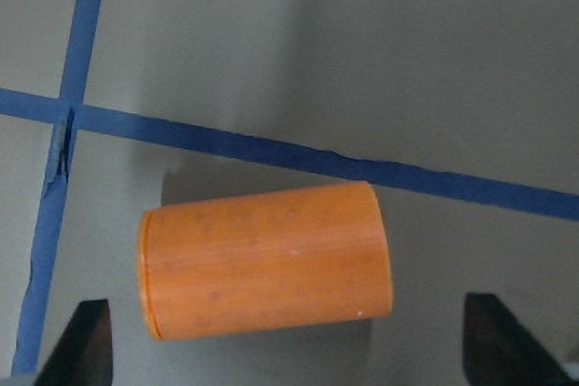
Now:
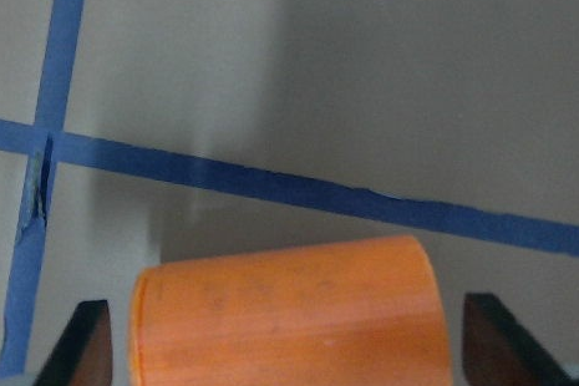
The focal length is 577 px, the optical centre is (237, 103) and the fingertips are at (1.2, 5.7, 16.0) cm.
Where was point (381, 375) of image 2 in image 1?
[337, 283]
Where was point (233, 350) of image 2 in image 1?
[220, 260]
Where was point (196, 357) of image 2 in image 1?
[190, 267]
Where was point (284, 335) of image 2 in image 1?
[260, 248]
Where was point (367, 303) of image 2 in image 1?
[326, 226]
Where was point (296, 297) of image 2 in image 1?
[270, 220]
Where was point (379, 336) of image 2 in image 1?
[335, 252]
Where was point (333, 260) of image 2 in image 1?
[300, 196]
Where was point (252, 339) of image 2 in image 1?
[234, 252]
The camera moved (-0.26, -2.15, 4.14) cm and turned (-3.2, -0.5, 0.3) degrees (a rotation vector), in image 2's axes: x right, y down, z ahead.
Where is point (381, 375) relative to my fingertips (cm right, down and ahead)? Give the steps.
Match in image 1: (337, 283)
Lens distortion: small
With the camera's turn undone = (337, 283) rotated by (3.2, 0.5, -0.3) degrees = (341, 248)
Shift in y = 248 - 375 = -127 px
Pixels from centre = 248 - 103 = 145 px
Depth = (focal length * move down - pixels from centre * move ahead) / shift = (577 * (-2.15) - 145 * 4.14) / (-127) = (-1240.55 - 600.3) / (-127) = -1840.85 / (-127) = 14.5 cm
Right of the camera = (x - centre x) * depth / focal length = (381 - 237) * 14.5 / 577 = 3.6 cm
Down from the camera = (y - centre y) * depth / focal length = (375 - 103) * 14.5 / 577 = 6.8 cm
From the fingertips = (right, down, depth) - fingertips = (3.6, 6.8, 14.5) - (1.2, 5.7, 16.0) = (2.4, 1.1, -1.5) cm
Would the fingertips close on that exact spot? maybe
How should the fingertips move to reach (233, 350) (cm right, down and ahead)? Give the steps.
Match in image 1: (220, 260)
Lens distortion: small
With the camera's turn undone = (220, 260) rotated by (3.2, 0.5, -0.3) degrees = (226, 226)
Shift in y = 226 - 350 = -124 px
Pixels from centre = 226 - 103 = 123 px
Depth = (focal length * move down - pixels from centre * move ahead) / shift = (577 * (-2.15) - 123 * 4.14) / (-124) = (-1240.55 - 509.22) / (-124) = -1749.77 / (-124) = 14.1 cm
Right of the camera = (x - centre x) * depth / focal length = (233 - 237) * 14.1 / 577 = -0.1 cm
Down from the camera = (y - centre y) * depth / focal length = (350 - 103) * 14.1 / 577 = 6.0 cm
From the fingertips = (right, down, depth) - fingertips = (-0.1, 6.0, 14.1) - (1.2, 5.7, 16.0) = (-1.3, 0.3, -1.9) cm
Would the fingertips close on that exact spot? yes
